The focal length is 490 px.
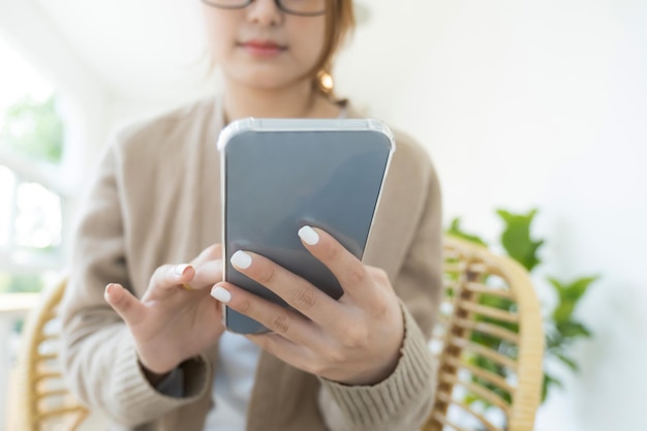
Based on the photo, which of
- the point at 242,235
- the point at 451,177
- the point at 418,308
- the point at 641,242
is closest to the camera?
the point at 242,235

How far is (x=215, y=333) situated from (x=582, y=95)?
98cm

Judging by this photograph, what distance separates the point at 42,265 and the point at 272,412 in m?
2.60

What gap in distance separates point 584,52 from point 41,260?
9.08 ft

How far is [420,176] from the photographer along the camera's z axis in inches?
24.3

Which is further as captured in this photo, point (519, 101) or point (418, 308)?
point (519, 101)

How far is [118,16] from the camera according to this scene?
7.37 ft

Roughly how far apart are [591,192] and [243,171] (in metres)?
0.98

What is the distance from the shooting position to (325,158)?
0.24m

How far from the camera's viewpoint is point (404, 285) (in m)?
0.60

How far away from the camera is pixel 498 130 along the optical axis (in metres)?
1.49

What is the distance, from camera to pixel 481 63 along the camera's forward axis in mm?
1696

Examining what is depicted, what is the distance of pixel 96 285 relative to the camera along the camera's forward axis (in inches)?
21.5

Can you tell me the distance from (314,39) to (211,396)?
421 mm

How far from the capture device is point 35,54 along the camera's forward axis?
222 cm

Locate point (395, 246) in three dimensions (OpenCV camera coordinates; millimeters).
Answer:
(88, 38, 592)

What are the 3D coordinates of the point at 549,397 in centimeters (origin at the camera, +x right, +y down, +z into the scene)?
(51, 41, 110)

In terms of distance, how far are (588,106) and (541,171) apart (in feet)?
0.71

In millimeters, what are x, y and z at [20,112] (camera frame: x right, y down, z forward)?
(-1449, -494, 2318)

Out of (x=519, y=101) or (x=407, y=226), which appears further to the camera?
(x=519, y=101)

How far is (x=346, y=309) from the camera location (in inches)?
12.8

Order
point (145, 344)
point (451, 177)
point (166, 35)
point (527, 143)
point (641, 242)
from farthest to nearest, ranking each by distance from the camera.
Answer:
point (166, 35) > point (451, 177) > point (527, 143) > point (641, 242) > point (145, 344)

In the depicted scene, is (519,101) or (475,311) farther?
(519,101)
